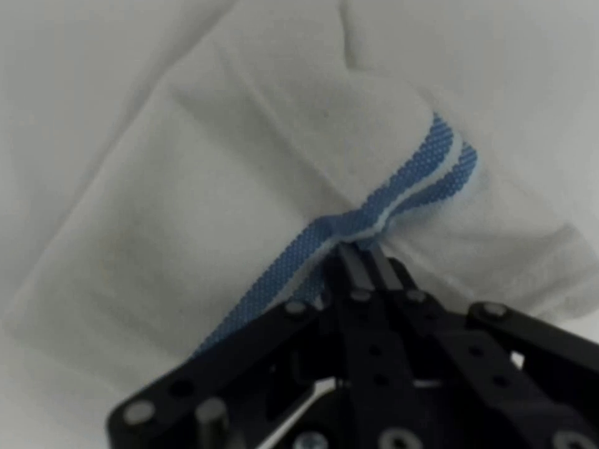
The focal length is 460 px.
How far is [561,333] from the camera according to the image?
0.120m

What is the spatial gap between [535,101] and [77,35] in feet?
0.500

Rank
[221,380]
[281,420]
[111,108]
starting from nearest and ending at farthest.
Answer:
1. [221,380]
2. [281,420]
3. [111,108]

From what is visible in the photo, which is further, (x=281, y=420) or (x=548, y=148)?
(x=548, y=148)

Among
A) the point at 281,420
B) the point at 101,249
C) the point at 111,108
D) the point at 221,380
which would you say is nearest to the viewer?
the point at 221,380

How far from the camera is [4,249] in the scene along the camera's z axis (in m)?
0.155

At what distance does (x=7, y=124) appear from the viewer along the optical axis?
13.9cm

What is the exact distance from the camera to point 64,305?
0.170m

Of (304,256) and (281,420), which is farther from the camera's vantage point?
(304,256)

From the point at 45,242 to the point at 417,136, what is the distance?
0.135 metres

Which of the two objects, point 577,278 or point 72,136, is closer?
point 72,136

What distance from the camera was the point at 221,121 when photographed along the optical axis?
155 mm

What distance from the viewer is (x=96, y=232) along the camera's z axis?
6.40 inches

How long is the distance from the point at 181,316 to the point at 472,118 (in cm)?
12.9

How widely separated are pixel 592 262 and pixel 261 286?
4.99 inches

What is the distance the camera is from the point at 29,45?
132 millimetres

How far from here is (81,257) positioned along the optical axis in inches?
6.48

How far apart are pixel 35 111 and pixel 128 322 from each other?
0.276 feet

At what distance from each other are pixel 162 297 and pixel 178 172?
5.0 centimetres

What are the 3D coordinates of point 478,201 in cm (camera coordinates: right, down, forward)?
(6.4, -0.8, 16.9)

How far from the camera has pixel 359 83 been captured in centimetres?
15.5

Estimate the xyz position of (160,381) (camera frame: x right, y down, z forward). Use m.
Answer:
(-0.028, 0.032, 0.091)

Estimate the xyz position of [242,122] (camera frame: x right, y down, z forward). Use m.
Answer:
(-0.020, -0.035, 0.155)
